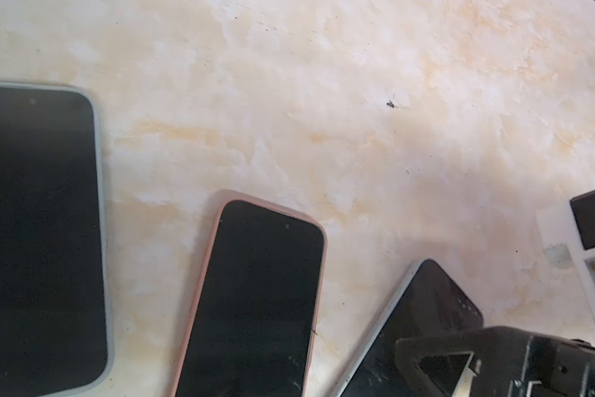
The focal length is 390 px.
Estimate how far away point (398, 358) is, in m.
0.240
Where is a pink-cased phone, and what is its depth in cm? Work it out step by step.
Position in the image: (247, 347)
Endpoints: (185, 340), (308, 360)
Apparent span = sqrt((308 - 185)^2 + (360 - 340)^2) = 125 px
Physical span ≈ 7.1 cm
Distance from the camera = focal length * physical span / apparent span = 390 * 7.1 / 125 = 22.2 cm
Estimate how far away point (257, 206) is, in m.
0.246
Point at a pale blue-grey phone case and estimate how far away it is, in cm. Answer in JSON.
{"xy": [392, 389], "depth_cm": 25.8}
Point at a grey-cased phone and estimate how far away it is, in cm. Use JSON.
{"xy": [9, 250], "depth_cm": 18.5}
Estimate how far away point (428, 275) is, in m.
0.300
